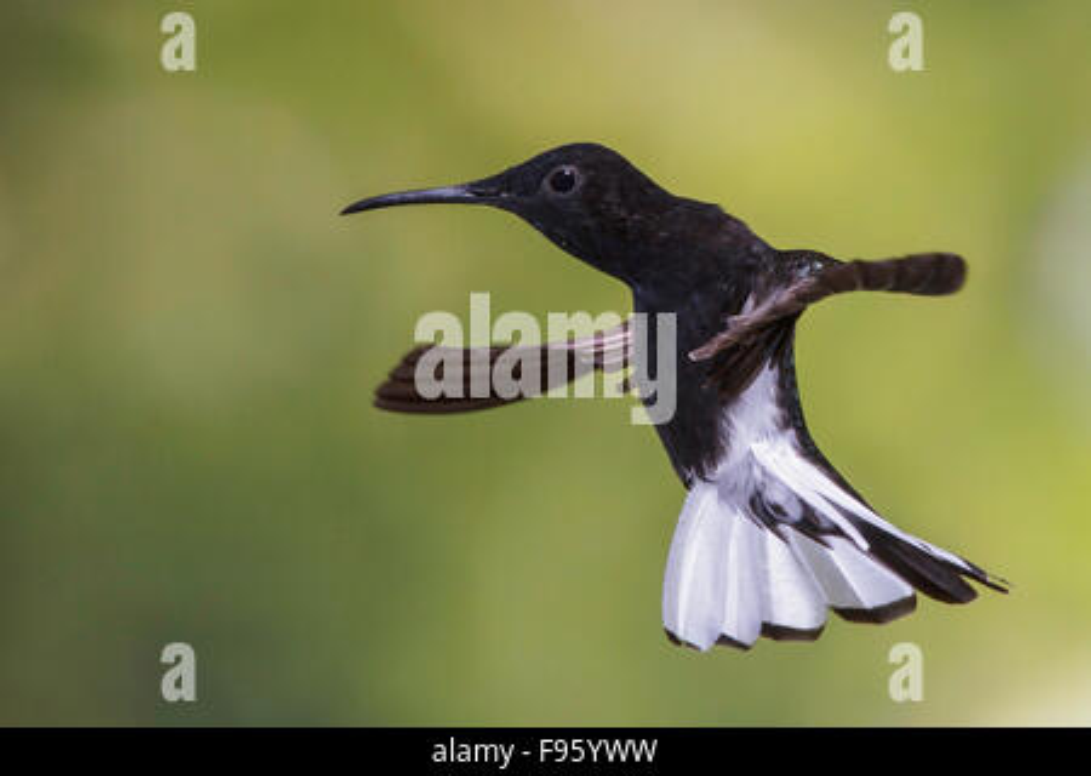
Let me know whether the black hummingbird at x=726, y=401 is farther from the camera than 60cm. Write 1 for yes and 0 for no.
0

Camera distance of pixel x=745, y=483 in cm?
32.0

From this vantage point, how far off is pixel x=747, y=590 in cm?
32.7

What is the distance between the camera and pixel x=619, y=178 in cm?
30.8

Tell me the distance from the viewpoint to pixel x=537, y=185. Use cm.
30.8

